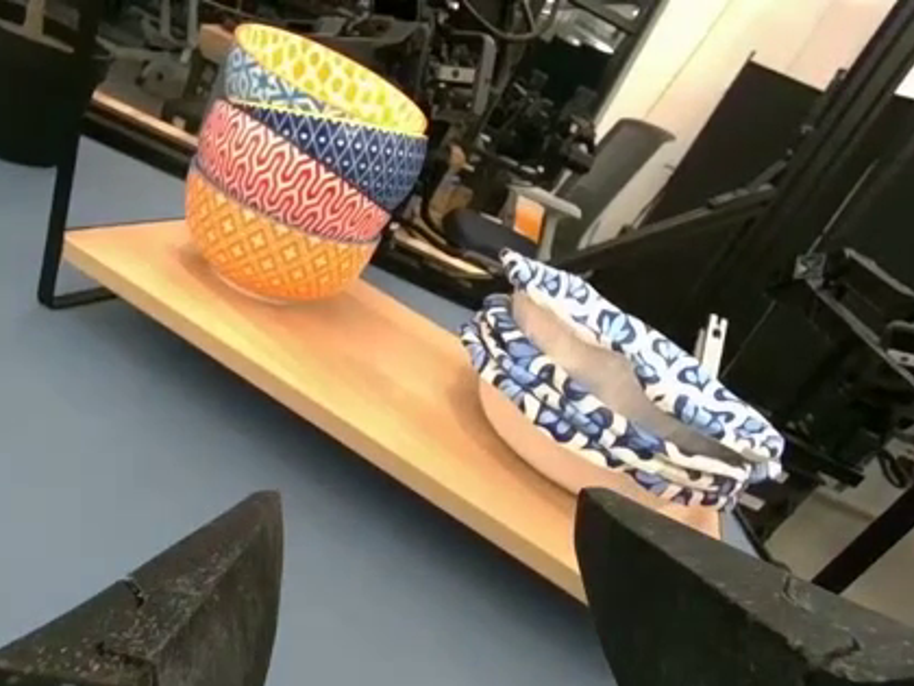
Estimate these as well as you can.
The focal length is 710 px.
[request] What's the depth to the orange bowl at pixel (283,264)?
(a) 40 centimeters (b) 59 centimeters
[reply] (a)
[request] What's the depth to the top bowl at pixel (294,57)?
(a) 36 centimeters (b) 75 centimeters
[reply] (a)
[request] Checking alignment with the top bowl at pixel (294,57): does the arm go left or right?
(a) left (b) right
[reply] (a)
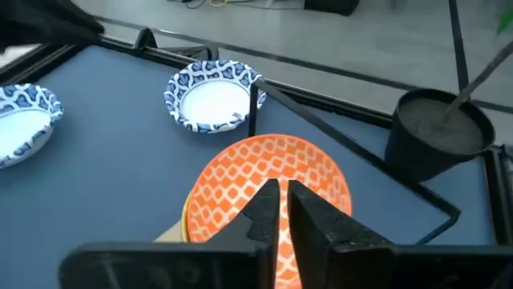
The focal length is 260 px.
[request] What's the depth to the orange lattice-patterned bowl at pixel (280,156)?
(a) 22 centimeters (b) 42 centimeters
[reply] (a)
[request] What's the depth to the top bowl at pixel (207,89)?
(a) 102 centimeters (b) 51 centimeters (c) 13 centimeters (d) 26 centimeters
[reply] (b)
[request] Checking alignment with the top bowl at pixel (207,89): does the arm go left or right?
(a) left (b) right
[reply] (a)
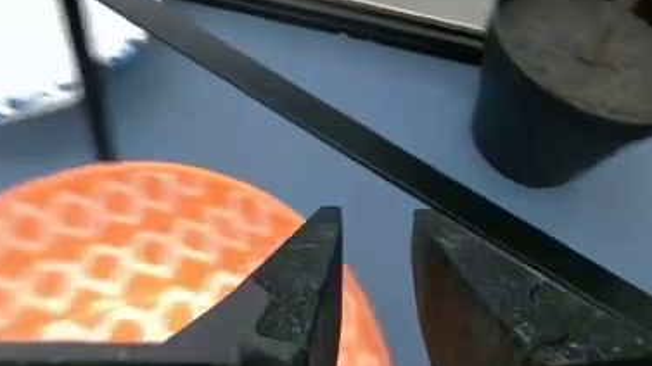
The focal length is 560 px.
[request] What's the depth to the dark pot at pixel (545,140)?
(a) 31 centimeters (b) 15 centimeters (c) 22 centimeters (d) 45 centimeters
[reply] (a)
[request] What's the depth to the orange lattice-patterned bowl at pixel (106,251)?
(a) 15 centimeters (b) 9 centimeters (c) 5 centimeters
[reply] (a)
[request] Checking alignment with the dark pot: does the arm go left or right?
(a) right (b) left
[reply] (a)
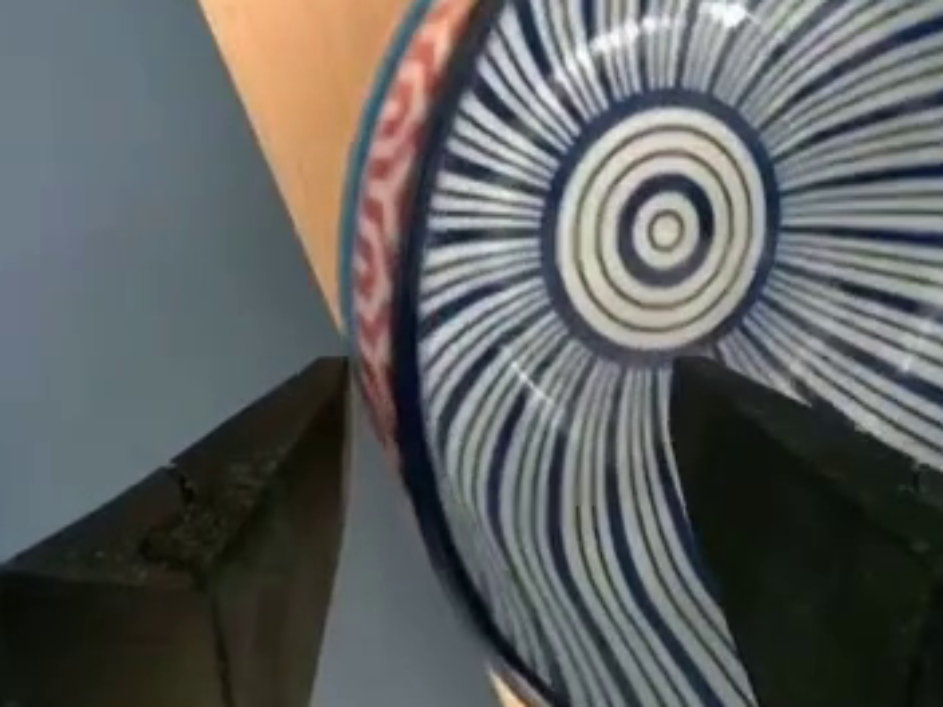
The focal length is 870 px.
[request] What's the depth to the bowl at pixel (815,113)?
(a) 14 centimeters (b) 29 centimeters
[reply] (a)
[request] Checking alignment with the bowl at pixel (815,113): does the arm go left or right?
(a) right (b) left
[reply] (a)
